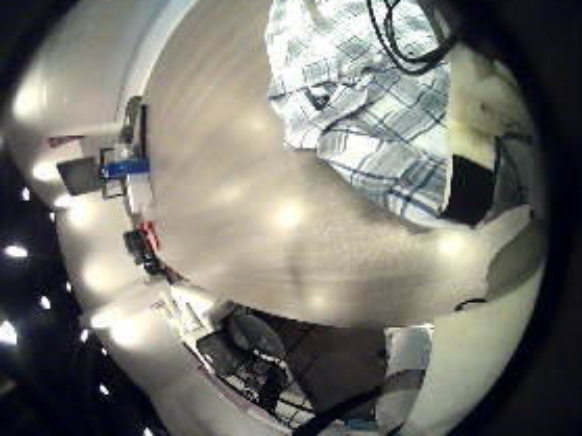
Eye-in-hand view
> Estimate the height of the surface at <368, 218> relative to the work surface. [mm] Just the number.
0
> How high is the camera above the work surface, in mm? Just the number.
202
